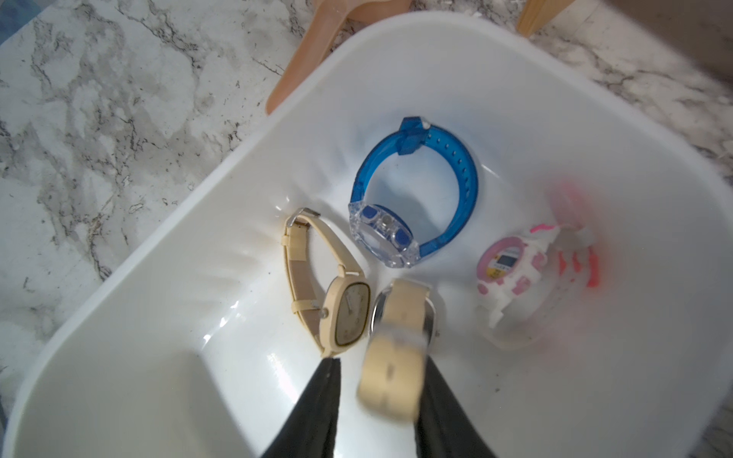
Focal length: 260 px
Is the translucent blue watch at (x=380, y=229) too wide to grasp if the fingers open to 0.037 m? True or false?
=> True
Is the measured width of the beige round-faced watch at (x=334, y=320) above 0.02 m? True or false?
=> True
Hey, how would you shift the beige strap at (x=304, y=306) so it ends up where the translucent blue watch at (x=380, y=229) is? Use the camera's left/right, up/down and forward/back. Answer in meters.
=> Right 0.039 m; up 0.037 m; back 0.017 m
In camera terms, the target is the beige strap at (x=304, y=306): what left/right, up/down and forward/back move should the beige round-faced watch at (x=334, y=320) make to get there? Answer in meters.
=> Left 0.018 m; up 0.000 m; forward 0.019 m
